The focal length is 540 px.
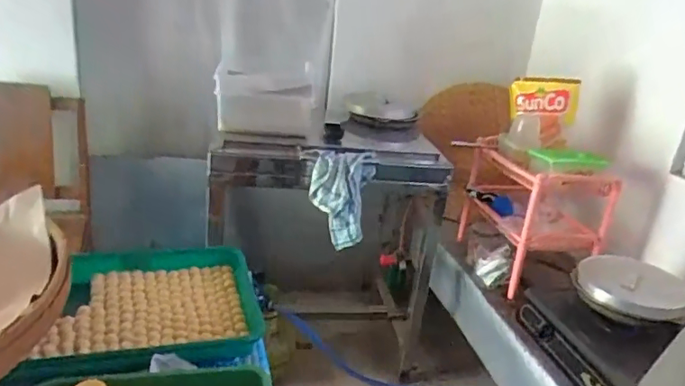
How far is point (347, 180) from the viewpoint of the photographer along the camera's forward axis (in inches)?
56.20

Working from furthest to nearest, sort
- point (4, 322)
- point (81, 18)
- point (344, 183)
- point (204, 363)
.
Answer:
1. point (81, 18)
2. point (344, 183)
3. point (204, 363)
4. point (4, 322)

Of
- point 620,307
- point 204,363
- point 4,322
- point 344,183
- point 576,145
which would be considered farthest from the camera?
point 576,145

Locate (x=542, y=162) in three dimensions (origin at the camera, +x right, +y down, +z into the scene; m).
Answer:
(0.593, -0.090, 1.603)

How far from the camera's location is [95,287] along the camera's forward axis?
0.860 meters

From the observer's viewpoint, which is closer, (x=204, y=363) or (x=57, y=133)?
(x=204, y=363)

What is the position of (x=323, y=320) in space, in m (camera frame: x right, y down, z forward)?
(-0.067, 0.443, 1.877)

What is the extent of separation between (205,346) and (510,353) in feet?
3.268

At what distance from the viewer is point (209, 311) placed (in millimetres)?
834

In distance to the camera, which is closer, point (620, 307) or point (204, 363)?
point (204, 363)

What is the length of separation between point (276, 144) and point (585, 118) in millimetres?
917

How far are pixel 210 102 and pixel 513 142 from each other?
1390 mm

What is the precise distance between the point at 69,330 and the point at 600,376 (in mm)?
1029

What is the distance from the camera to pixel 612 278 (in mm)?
1270

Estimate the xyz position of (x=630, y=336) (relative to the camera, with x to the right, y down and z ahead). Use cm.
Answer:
(64.2, 32.0, 120.3)

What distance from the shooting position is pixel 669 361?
0.279 meters

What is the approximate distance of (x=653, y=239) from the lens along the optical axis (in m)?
1.435

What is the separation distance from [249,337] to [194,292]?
15.5 centimetres

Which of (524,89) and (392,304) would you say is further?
(392,304)

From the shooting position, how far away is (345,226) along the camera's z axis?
4.836 ft

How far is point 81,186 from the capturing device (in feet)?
6.099

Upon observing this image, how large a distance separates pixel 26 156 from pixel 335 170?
1.085m

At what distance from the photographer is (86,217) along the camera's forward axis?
1907 mm
